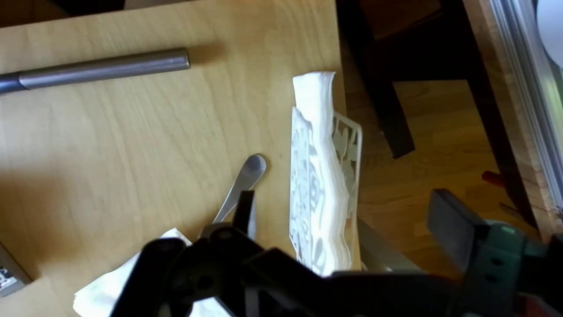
Query: Tell me the distance from the viewpoint to the spot at (223,47). Use millimeters.
Result: 341
Query: Could you work out the distance between the spot at (513,16) and the spot at (401,100)? Use millimeters.
Result: 811
Query: Work out which of the spot at (60,276) and the spot at (401,100) is closer to the camera.
Result: spot at (60,276)
Query: Length of the straight line joining the spot at (472,190) and the spot at (533,125)? Use millimeters.
Result: 950
Query: Depth order question: does the spot at (472,190) come after the spot at (533,125) going away from the camera? (yes/no)
Result: Yes
